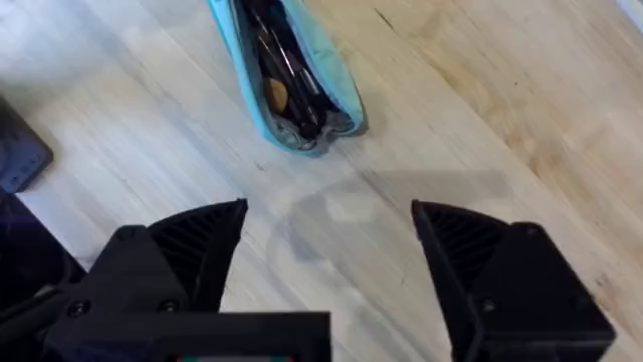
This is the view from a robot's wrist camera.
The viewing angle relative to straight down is 6°.
